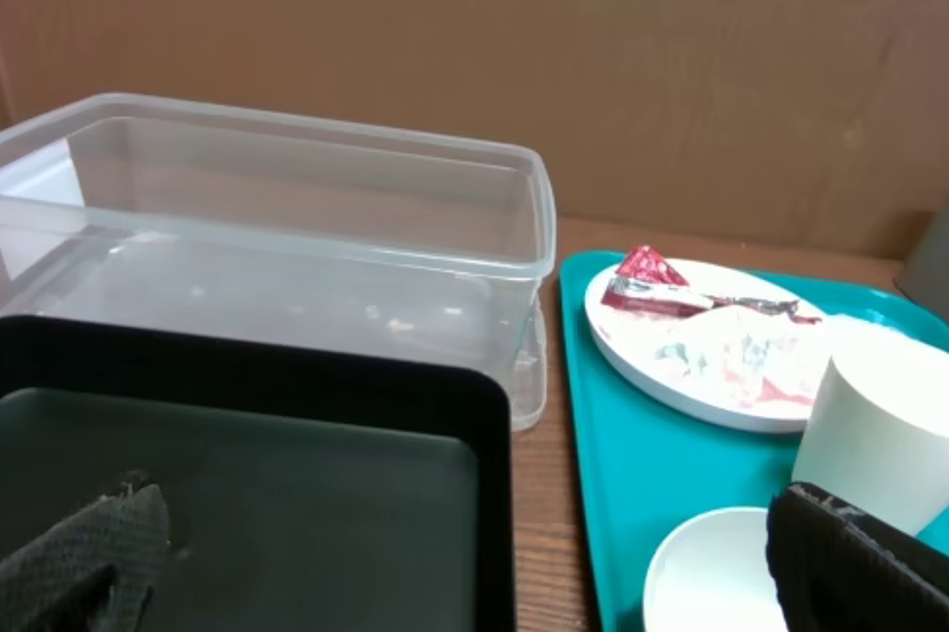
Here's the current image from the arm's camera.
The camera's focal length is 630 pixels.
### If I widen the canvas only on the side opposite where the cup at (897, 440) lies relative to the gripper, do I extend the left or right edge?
left

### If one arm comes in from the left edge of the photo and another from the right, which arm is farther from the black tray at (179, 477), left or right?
right

